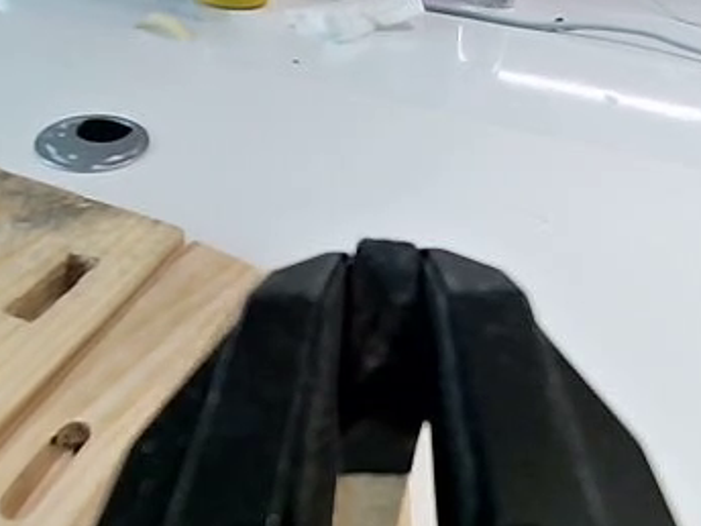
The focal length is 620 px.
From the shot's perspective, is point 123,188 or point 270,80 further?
point 270,80

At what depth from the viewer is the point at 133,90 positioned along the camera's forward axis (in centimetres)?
37.7

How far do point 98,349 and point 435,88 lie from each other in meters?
0.305

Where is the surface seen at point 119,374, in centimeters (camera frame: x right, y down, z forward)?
(-7.4, 3.6, 20.2)

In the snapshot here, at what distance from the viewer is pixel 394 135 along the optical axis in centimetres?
37.4

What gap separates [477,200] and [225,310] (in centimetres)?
16.4

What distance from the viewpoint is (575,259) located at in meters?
0.303

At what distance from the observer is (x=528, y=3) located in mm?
579

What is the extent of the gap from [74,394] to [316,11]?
40.1 cm

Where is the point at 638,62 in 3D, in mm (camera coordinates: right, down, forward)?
(240, -167, 505)

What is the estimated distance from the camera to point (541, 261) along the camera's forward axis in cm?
29.9

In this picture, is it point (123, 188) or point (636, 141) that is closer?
point (123, 188)

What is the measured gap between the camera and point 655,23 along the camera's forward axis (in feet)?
1.910

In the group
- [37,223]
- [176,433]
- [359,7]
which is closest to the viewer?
[176,433]

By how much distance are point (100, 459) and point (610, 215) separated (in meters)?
0.277

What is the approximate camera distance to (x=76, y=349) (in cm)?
20.6

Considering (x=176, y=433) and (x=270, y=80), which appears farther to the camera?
(x=270, y=80)

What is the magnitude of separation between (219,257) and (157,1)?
330 millimetres

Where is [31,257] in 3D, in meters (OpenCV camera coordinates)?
(-0.117, -0.002, 0.230)

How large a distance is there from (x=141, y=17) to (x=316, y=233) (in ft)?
0.895

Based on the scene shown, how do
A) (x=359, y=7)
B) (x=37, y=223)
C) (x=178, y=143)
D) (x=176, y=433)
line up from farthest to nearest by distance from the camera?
(x=359, y=7), (x=178, y=143), (x=37, y=223), (x=176, y=433)

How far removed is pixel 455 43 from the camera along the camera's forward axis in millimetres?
491

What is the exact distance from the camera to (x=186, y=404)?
0.069m
